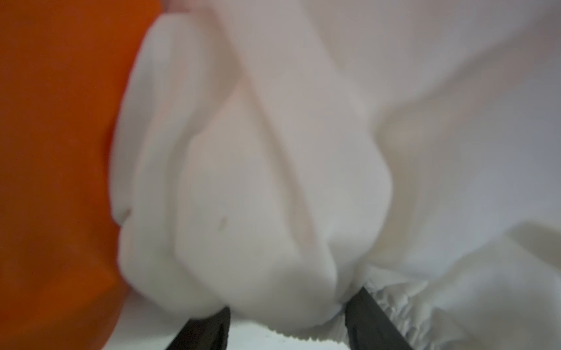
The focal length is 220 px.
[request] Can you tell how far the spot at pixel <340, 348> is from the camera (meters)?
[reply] About 0.11 m from the camera.
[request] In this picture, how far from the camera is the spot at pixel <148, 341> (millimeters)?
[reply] The depth is 103 mm.
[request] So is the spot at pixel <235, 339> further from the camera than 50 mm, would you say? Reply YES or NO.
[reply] YES.
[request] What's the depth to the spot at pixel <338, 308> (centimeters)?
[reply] 8 cm or so.
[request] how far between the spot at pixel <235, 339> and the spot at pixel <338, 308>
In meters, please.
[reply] Straight line: 0.06 m.
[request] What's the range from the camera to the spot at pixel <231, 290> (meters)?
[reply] I'd estimate 0.08 m.
